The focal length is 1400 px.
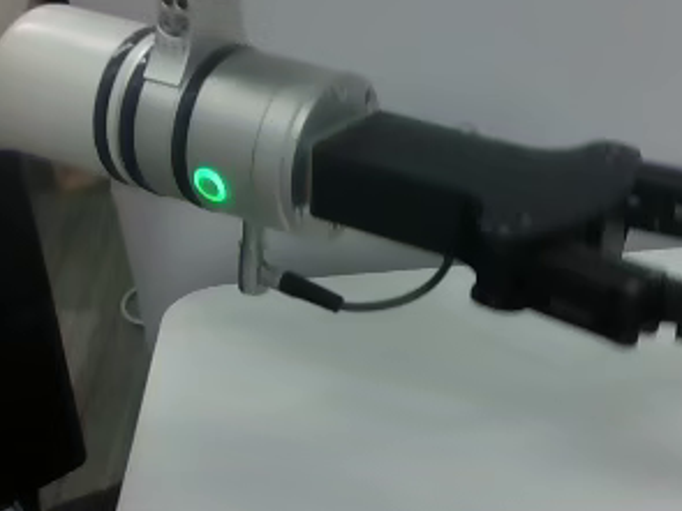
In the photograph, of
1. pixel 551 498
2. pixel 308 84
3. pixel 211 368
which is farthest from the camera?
pixel 211 368

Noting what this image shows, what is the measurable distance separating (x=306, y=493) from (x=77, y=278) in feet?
5.23

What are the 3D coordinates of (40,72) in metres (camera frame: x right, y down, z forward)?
(-0.098, -0.060, 0.464)

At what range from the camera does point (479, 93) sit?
713mm

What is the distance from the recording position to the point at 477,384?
0.64m

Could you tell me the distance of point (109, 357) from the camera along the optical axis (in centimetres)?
194.1

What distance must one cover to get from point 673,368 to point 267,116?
28.4 centimetres

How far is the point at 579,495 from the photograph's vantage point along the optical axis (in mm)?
570

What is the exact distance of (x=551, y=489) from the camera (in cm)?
57.6

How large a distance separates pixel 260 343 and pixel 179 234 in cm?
10.5

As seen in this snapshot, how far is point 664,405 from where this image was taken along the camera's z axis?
24.13 inches

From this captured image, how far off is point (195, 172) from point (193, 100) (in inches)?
0.89

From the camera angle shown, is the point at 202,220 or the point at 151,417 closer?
the point at 151,417

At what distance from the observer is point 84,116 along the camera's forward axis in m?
0.46

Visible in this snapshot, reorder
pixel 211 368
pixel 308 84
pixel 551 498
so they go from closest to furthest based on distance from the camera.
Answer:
pixel 308 84 → pixel 551 498 → pixel 211 368

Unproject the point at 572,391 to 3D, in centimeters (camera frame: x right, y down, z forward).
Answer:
(10.5, 6.2, 63.0)

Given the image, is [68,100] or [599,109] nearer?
[68,100]

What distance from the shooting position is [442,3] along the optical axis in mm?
691

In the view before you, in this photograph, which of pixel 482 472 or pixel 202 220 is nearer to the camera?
pixel 482 472

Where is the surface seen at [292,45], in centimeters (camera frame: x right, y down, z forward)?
(-2.4, -10.6, 70.9)

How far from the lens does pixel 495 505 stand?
572 millimetres

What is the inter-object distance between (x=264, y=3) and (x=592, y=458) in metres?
0.28

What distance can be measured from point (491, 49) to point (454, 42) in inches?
0.74
